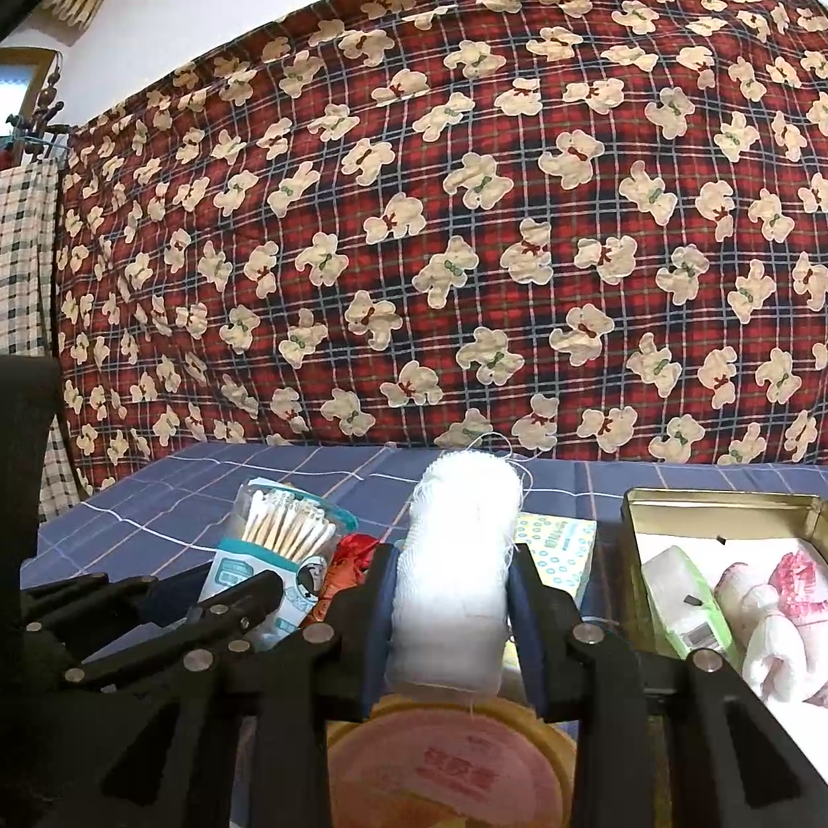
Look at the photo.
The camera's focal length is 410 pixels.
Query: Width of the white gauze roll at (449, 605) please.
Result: Roughly 3.0 cm
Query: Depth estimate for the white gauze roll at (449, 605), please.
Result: Roughly 9.8 cm
